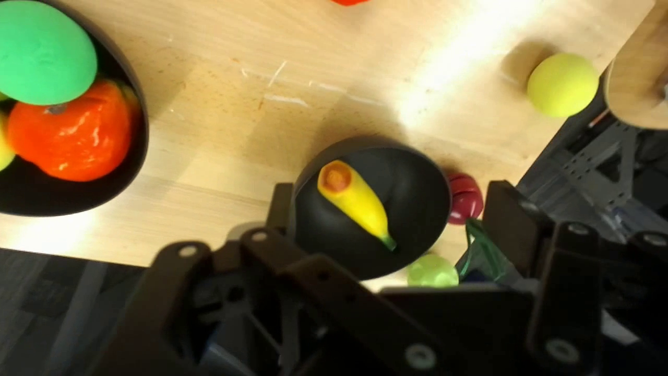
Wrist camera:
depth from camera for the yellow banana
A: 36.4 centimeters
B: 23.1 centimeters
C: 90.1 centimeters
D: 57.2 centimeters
A
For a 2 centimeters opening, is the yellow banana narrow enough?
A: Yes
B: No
B
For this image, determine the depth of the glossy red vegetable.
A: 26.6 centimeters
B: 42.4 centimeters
A
